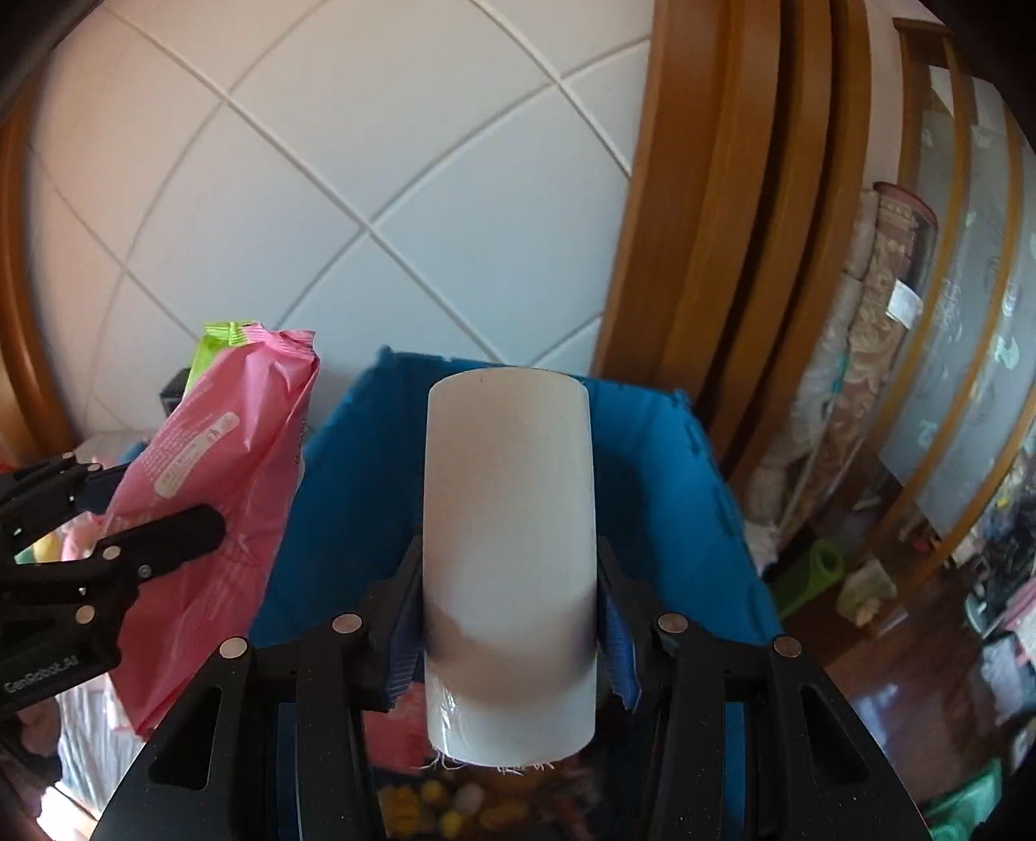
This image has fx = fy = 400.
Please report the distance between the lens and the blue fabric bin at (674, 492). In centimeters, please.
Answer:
About 45.4cm.
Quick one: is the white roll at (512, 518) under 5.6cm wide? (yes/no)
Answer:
Yes.
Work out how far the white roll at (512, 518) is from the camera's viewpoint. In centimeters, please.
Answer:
About 8.8cm.
